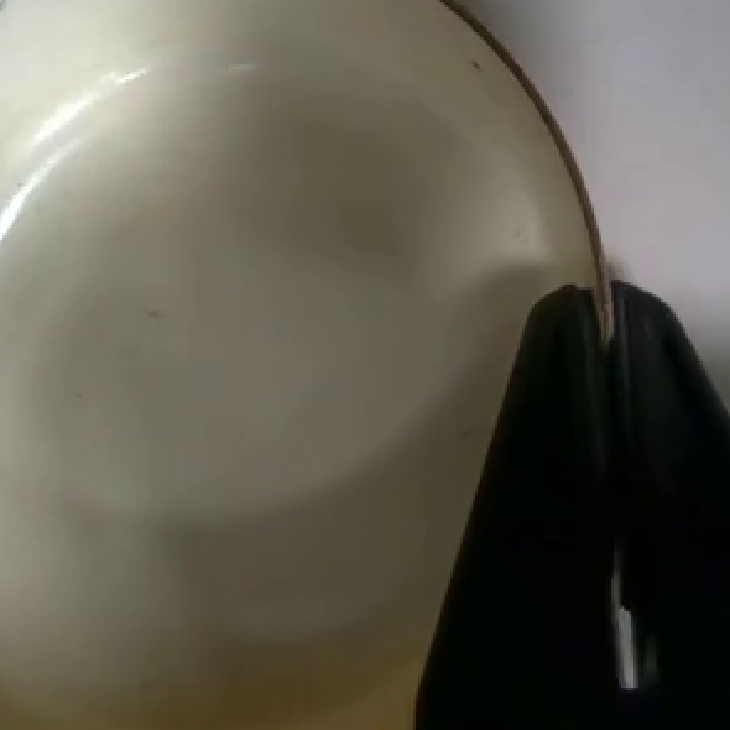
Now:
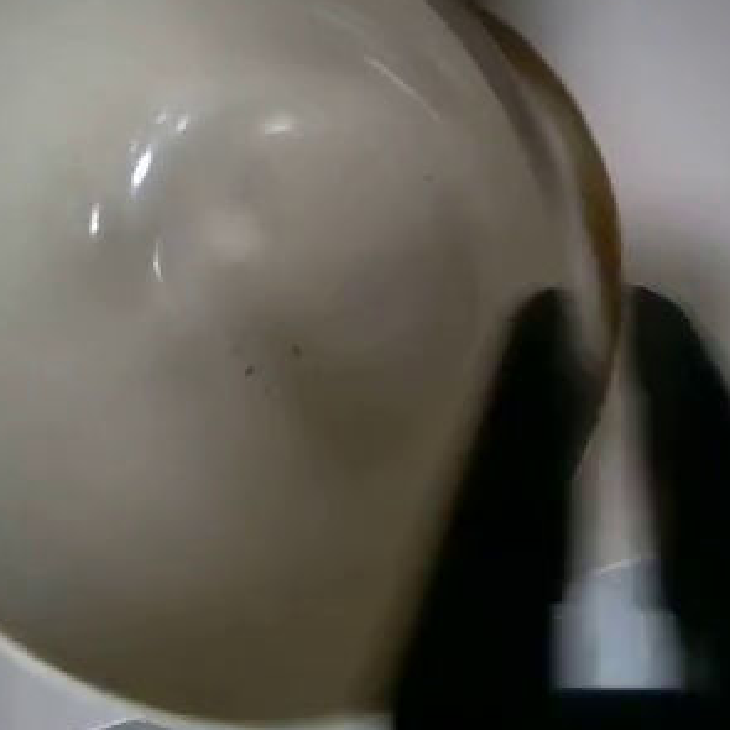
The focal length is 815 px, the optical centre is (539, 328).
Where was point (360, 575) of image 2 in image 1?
out of view
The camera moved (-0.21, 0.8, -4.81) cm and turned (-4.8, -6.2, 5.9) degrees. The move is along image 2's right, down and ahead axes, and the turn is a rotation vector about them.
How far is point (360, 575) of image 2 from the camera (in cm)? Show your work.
In image 1: out of view, so can't triangulate
Depth ~ 16.4 cm
